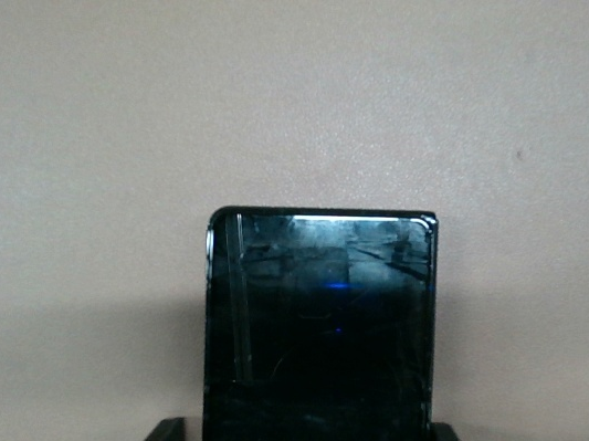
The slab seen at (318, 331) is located 2 inches from the end effector's fingertips.
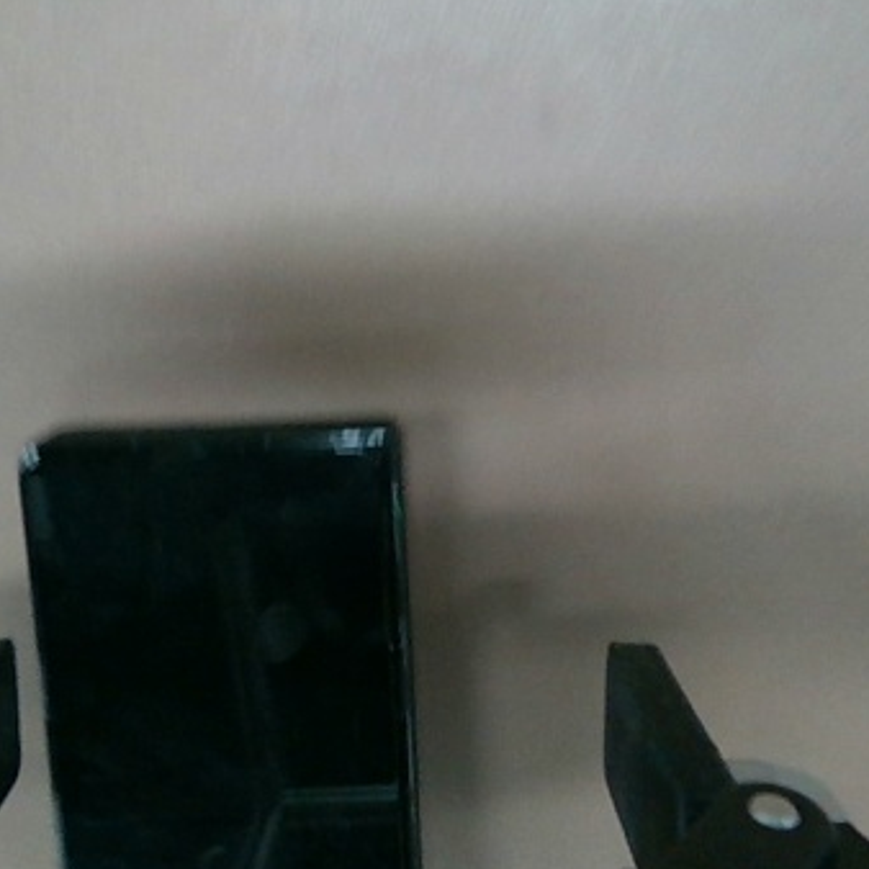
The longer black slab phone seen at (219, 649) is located 1 inch from the end effector's fingertips.
